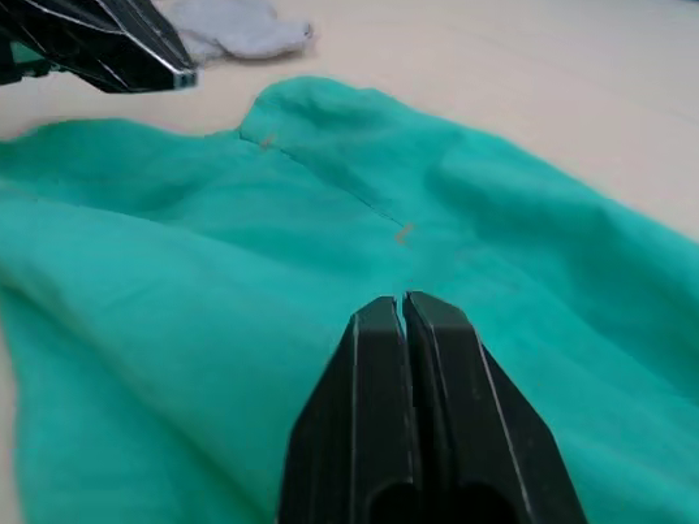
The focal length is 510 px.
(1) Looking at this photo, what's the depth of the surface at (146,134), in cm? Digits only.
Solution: 27.1
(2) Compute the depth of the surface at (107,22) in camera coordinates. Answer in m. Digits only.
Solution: 0.145
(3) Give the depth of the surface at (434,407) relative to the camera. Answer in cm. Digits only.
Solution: 6.4
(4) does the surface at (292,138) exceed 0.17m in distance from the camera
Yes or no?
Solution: Yes
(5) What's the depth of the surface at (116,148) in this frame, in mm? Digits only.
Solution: 260
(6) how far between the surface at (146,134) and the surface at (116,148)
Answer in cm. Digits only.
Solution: 1.8
